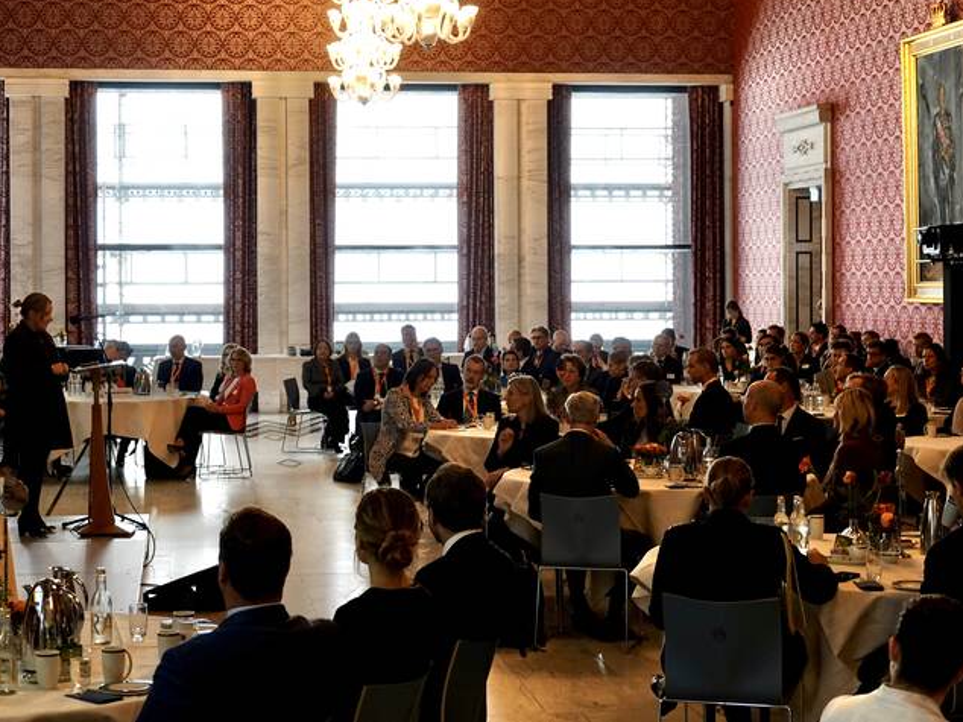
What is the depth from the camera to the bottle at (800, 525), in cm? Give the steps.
Edge pixels: (799, 496), (799, 551)
Real size across the view ~ 22.8 cm
Size in the image = 551 - 496 = 55 px
Focal length ~ 2030 px
Distance = focal length * real size / size in the image = 2030 * 22.8 / 55 = 841.5 cm
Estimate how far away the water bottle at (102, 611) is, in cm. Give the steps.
Edge pixels: (100, 567), (102, 645)
Real size across the view ~ 24.4 cm
Size in the image = sqrt((102 - 100)**2 + (645 - 567)**2) = 78 px
Distance = focal length * real size / size in the image = 2030 * 24.4 / 78 = 635.0 cm
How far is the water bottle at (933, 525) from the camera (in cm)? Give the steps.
Edge pixels: (935, 490), (927, 551)
Real size across the view ~ 25.0 cm
Size in the image = sqrt((935 - 927)**2 + (551 - 490)**2) = 62 px
Distance = focal length * real size / size in the image = 2030 * 25.0 / 62 = 818.5 cm
